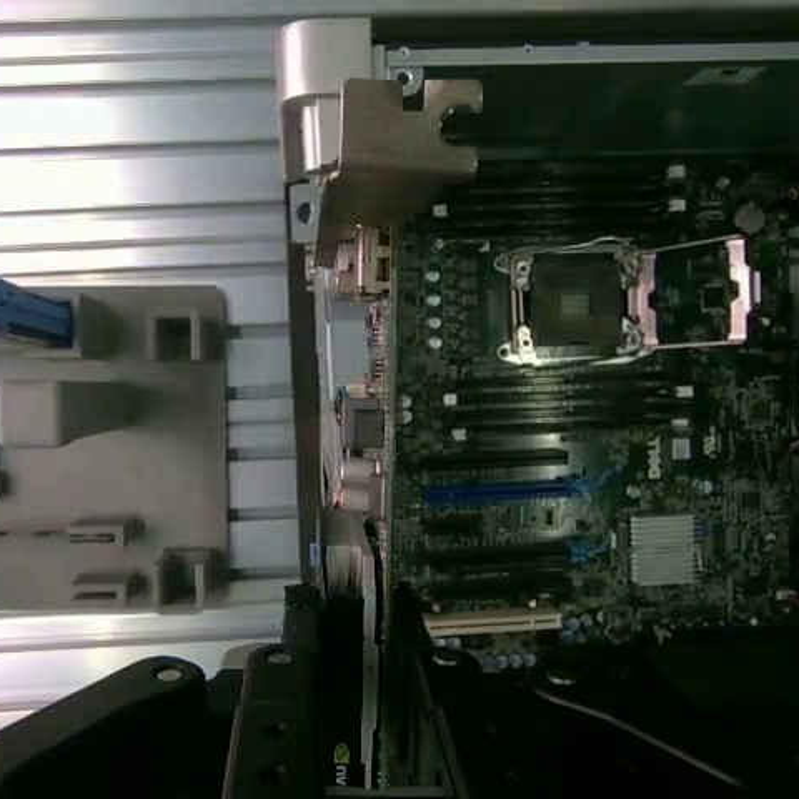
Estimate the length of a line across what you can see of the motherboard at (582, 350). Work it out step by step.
Physical size ≈ 30.4 cm
Opposite edges: (577, 166), (591, 640)
Apparent size = √((591 − 577)² + (640 − 166)²) = 474 px
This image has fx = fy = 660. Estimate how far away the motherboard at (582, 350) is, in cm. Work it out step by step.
Distance = focal length × physical size / apparent size = 660 × 30.4 / 474 = 42.3 cm
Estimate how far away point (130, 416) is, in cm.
42.3
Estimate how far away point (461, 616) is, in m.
0.412
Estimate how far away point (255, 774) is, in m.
0.073
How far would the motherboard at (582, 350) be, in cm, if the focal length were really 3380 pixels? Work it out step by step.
Distance = focal length × physical size / apparent size = 3380 × 30.4 / 474 = 216.8 cm
